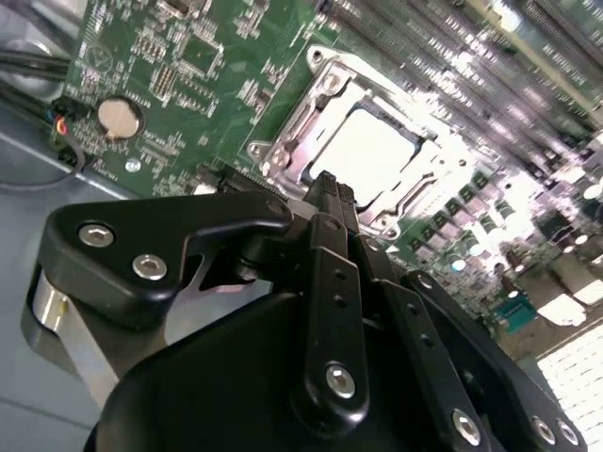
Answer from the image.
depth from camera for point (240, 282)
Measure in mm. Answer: ~107 mm
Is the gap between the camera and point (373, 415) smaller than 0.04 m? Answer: no
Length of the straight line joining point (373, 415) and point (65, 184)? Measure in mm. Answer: ~194 mm
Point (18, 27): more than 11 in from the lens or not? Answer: no
